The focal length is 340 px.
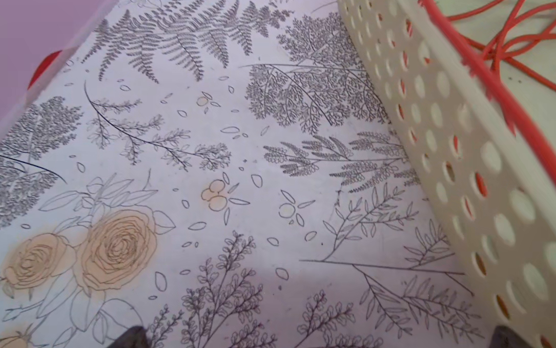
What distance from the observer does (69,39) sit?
34.3 cm

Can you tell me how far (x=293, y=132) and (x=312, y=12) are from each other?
0.356 ft

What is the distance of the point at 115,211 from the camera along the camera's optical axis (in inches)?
7.70

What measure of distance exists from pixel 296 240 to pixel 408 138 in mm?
70

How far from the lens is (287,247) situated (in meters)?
0.164

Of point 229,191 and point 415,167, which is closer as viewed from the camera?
point 415,167

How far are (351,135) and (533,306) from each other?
114 millimetres

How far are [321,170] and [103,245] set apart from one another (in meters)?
0.114

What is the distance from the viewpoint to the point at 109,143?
0.726ft

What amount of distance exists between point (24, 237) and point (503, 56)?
283 millimetres

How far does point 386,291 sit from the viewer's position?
144 mm

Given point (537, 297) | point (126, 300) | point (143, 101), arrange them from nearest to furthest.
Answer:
1. point (537, 297)
2. point (126, 300)
3. point (143, 101)

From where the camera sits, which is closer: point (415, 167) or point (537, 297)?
point (537, 297)

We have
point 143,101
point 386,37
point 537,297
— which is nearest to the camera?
point 537,297

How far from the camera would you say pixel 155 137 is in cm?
21.7

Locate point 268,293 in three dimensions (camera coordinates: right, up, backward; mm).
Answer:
(-3, -48, -156)

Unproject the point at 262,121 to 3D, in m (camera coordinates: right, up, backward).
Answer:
(-0.008, 0.029, -0.206)

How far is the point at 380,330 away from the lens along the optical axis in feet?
0.454

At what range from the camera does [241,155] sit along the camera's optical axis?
0.197 metres

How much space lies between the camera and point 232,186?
0.188 m

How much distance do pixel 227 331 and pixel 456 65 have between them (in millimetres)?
131

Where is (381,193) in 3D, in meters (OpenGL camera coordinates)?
(0.051, -0.009, -0.166)

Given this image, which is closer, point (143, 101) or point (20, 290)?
point (20, 290)
